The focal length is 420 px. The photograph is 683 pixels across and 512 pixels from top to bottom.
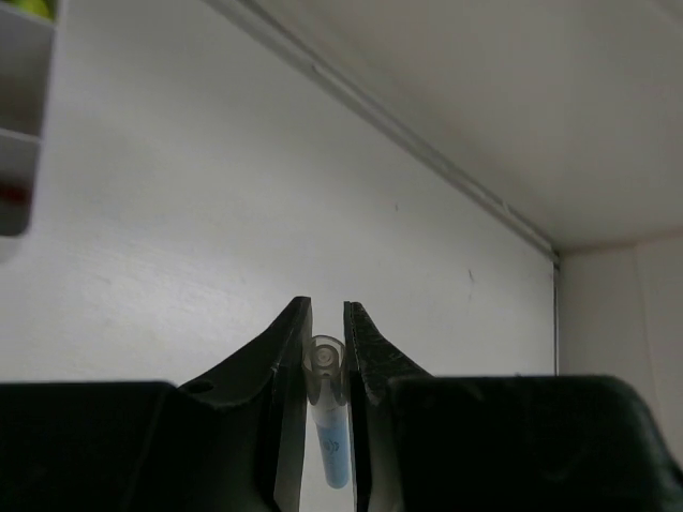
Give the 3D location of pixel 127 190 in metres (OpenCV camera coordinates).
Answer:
(-0.162, -0.050, 0.317)

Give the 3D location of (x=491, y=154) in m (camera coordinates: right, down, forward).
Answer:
(0.212, -0.143, 0.592)

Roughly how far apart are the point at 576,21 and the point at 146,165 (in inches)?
15.64

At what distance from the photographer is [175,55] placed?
1.187 feet

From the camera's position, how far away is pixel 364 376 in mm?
79

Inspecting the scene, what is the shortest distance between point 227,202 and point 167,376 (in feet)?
0.497

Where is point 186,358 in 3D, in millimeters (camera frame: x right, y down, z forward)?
(-120, 79, 322)

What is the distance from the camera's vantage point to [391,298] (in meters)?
0.482

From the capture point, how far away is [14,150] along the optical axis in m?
0.211

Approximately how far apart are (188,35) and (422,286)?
0.365 m

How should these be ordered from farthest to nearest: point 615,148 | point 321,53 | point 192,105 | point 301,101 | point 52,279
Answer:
point 615,148 > point 321,53 > point 301,101 > point 192,105 > point 52,279

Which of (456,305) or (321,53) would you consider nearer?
(321,53)

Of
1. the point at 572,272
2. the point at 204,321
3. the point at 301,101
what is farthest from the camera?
the point at 572,272

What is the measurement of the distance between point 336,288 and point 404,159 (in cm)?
21.4

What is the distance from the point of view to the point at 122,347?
0.970 ft

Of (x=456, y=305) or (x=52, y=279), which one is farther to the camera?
(x=456, y=305)

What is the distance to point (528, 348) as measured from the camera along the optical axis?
2.189 feet

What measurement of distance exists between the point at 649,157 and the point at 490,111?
218mm

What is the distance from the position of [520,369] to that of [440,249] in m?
0.249

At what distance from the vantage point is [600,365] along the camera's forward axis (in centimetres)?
72.8

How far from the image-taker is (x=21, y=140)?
201 millimetres

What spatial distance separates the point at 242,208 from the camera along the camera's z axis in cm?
37.8

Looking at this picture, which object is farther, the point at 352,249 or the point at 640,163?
the point at 640,163
